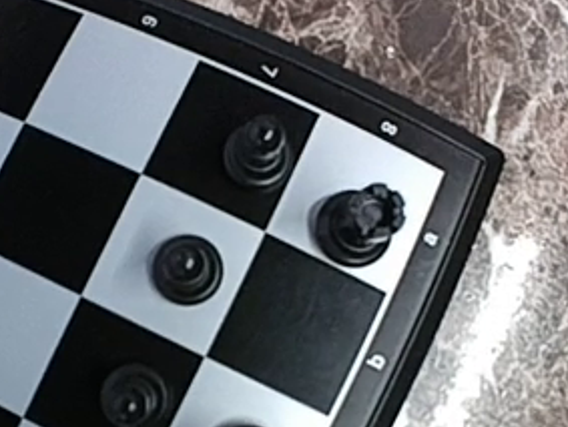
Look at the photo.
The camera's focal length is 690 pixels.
From where this photo was taken, how far away is the spot at pixel (93, 173)?
(A) 15.6cm
(B) 27.5cm
(C) 8.9cm
A

Please report the distance between the lens and the spot at pixel (332, 93).
(A) 16.6cm
(B) 35.4cm
A

Depth estimate for the spot at pixel (161, 9), please.
(A) 36.2cm
(B) 79.3cm
(C) 16.5cm
C

What is the true 3D distance from the spot at pixel (231, 401) to the spot at pixel (191, 389)?
0.9cm.

